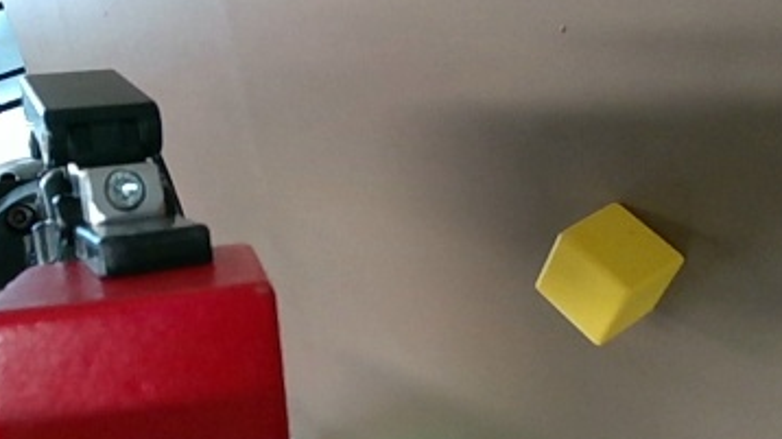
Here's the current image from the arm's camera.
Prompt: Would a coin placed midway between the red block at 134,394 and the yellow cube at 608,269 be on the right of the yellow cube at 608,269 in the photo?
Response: No.

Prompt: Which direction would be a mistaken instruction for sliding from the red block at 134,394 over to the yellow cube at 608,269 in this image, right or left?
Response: Left.

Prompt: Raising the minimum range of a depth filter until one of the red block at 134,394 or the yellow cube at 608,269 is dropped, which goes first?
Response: The red block.

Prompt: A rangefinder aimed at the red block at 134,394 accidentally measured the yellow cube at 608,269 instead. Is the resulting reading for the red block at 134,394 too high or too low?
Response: Too high.

